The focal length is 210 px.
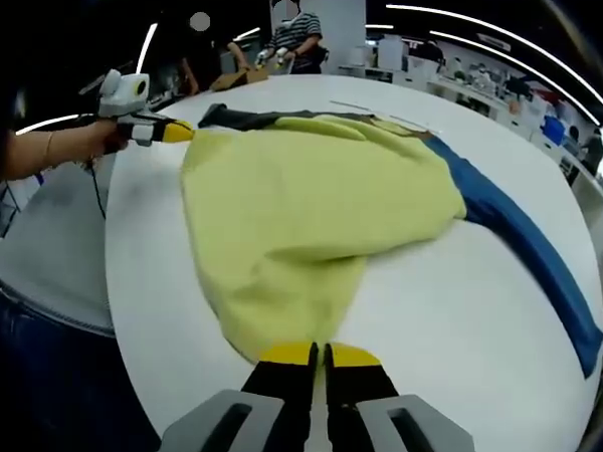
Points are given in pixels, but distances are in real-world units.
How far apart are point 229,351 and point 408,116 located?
541 millimetres

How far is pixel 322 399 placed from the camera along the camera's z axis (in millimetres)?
88

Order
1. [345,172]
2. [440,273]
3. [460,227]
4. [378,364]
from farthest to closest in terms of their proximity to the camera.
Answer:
[345,172] > [460,227] > [440,273] > [378,364]

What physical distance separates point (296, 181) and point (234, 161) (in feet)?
0.341

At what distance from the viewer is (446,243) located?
0.153 metres

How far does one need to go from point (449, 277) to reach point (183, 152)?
0.450 metres

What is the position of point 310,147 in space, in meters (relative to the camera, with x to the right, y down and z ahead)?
(0.011, -0.112, 0.287)

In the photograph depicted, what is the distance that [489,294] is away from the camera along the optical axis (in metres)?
0.114

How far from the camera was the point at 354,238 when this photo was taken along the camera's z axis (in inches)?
6.14

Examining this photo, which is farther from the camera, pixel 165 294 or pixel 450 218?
pixel 450 218

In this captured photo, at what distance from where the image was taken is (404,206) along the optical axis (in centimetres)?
18.7

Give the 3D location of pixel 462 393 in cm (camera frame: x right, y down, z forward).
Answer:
(10.0, 10.3, 7.2)

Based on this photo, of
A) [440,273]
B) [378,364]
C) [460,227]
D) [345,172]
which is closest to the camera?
[378,364]

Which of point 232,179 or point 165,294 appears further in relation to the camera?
point 232,179

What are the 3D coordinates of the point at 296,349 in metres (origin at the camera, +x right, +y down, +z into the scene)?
(-0.003, 0.059, 0.090)

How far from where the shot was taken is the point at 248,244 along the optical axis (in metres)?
0.165

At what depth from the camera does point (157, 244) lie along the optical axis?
186mm

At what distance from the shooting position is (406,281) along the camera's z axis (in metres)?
0.136

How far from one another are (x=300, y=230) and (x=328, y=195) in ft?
0.179

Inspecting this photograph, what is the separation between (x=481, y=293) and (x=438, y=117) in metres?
0.524

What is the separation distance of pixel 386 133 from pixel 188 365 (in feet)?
1.179

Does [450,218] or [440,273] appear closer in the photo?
[440,273]

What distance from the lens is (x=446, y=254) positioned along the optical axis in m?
0.146
